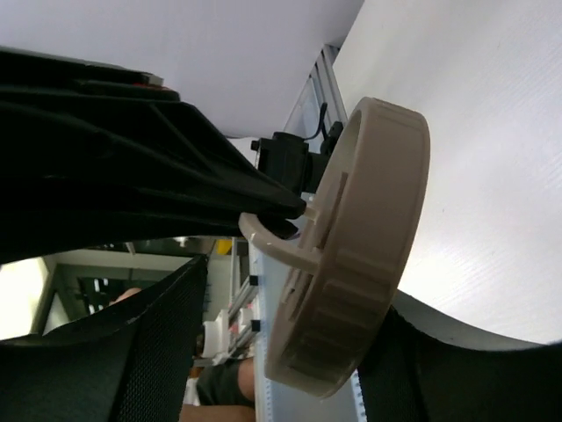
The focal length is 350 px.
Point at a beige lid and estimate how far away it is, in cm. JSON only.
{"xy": [348, 259], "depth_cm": 8.3}
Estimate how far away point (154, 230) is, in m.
0.13
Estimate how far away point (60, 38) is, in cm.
62.3
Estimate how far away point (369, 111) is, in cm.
9.5
